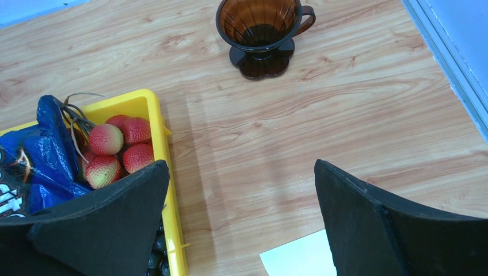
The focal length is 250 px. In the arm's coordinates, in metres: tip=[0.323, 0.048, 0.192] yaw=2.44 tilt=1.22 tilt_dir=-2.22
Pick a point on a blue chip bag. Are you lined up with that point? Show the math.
Blue chip bag: pixel (39, 166)
Going straight down, the gripper lands at: (257, 196)
Offset right in the image ≈ -0.237 m
Offset up in the image ≈ 0.028 m
Image right, in the arm's axes = (cos(yaw), sin(yaw)) = (cos(2.44), sin(2.44)) = (-0.764, 0.645)
Image up, in the arm's axes = (-sin(yaw), cos(yaw)) = (-0.645, -0.764)
Move = offset right × image right + offset up × image up = -0.237 × (-0.764, 0.645) + 0.028 × (-0.645, -0.764) = (0.163, -0.174) m
Goal = tip + move = (0.323, 0.048) + (0.163, -0.174) = (0.486, -0.126) m
Length of the move = √(0.163² + (-0.174)²) = 0.238 m
Lined up (within 0.02 m)? 0.238 ≥ 0.02, so no
